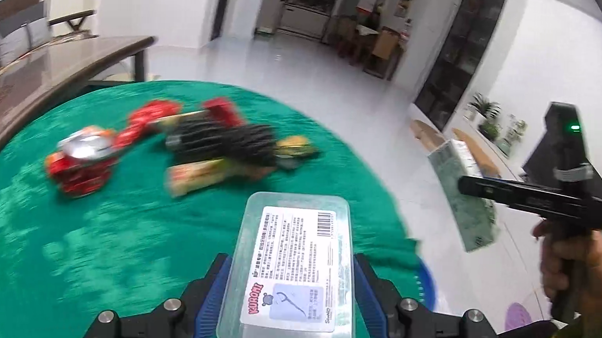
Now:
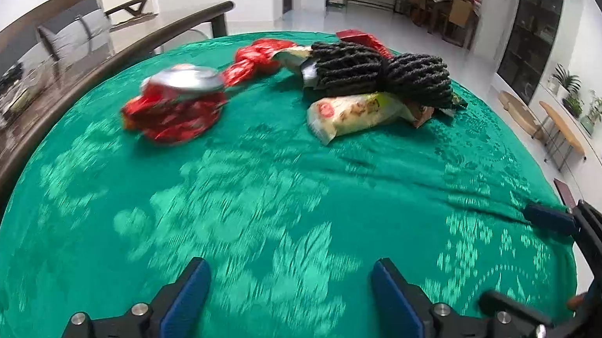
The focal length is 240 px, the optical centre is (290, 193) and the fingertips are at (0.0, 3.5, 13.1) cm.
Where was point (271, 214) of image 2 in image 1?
[134, 249]
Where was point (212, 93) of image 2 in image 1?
[105, 160]
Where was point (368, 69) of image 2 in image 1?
[212, 140]
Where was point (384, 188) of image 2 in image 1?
[208, 232]
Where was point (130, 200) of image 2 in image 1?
[53, 235]
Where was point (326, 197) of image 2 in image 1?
[168, 239]
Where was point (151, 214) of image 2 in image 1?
[66, 247]
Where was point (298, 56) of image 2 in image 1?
[171, 125]
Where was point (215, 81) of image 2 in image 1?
[105, 152]
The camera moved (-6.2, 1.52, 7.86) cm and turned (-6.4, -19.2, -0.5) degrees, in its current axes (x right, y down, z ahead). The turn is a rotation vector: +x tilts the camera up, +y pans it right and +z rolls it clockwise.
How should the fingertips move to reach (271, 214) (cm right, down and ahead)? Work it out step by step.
Match in image 1: (134, 249)
Lens distortion: too large to triangulate
Depth ≈ 13.9 cm
Right of the camera = (x - centre x) · depth / focal length = (271 - 290) · 13.9 / 240 = -1.1 cm
Down from the camera = (y - centre y) · depth / focal length = (214 - 193) · 13.9 / 240 = 1.2 cm
Offset = (right, down, depth) - fingertips = (-1.1, 1.2, 13.9) - (0.0, 3.5, 13.1) = (-1.1, -2.3, 0.8) cm
Between the fingers? no
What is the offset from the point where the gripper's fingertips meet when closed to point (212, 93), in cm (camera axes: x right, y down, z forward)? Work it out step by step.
Match in image 1: (105, 160)
Lens distortion: large, but it mostly cancels out here
Without the rotation = (105, 160) rotated by (6.4, 19.2, 0.5) degrees = (208, 139)
Parallax in y = 139 - 93 = 46 px
Pixels from centre = 139 - 193 = -54 px
Depth = (focal length · move down - pixels from centre · move ahead) / parallax = (240 · 1.52 - (-54) · 7.86) / 46 = (364.8 - (-424.44)) / 46 = 789.24 / 46 = 17.2 cm
Right of the camera ≈ -6.1 cm
Down from the camera ≈ -7.9 cm
Offset = (right, down, depth) - fingertips = (-6.1, -7.9, 17.2) - (0.0, 3.5, 13.1) = (-6.1, -11.4, 4.1) cm
Between the fingers? no
